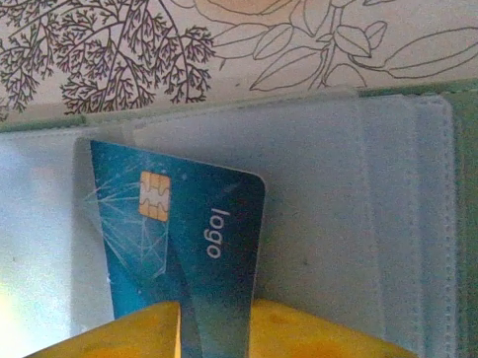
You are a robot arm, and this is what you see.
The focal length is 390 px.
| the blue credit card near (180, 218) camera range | 91mm. |
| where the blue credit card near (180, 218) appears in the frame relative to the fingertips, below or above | Above. |
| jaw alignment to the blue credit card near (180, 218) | 8mm left, 23mm up. |
